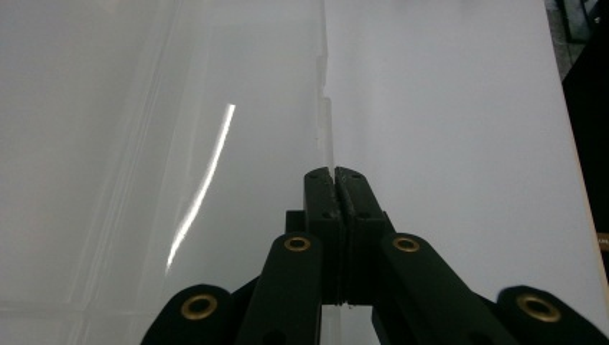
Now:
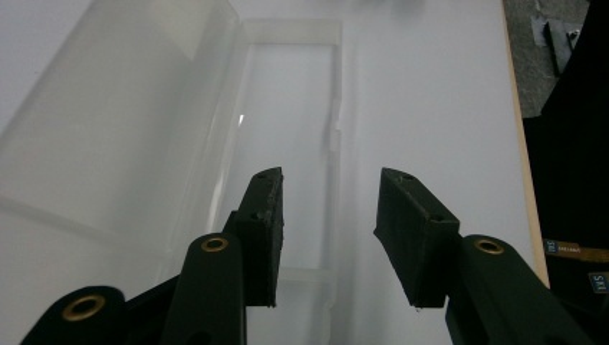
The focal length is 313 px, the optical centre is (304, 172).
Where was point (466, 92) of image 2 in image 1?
[500, 69]
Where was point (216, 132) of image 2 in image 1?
[210, 131]
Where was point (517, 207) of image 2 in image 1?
[573, 207]
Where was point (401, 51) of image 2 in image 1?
[421, 22]
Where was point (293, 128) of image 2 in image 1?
[300, 122]
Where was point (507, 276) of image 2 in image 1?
on the gripper
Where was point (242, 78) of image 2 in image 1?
[237, 64]
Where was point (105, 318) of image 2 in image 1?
on the gripper
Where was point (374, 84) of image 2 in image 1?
[391, 64]
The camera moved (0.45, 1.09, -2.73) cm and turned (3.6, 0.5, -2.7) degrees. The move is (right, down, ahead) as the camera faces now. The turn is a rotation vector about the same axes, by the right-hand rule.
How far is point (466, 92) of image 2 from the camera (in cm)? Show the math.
In image 1: (500, 69)
Lens distortion: small
Corrected for the turn = (500, 69) rotated by (-3.6, -0.5, 2.7) degrees = (497, 100)
Parallax in x = 497 - 466 = 31 px
Pixels from centre = 497 - 304 = 193 px
Depth = (focal length * move right - pixels from centre * move ahead) / parallax = (313 * 0.45 - 193 * (-2.73)) / 31 = (140.85 - (-526.89)) / 31 = 667.74 / 31 = 21.5 cm
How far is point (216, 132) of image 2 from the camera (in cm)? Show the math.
In image 1: (210, 131)
Lens distortion: small
Corrected for the turn = (210, 131) rotated by (-3.6, -0.5, 2.7) degrees = (209, 146)
Parallax in y = 146 - 132 = 14 px
Pixels from centre = 146 - 172 = -26 px
Depth = (focal length * move down - pixels from centre * move ahead) / parallax = (313 * 1.09 - (-26) * (-2.73)) / 14 = (341.17 - 70.98) / 14 = 270.19 / 14 = 19.3 cm
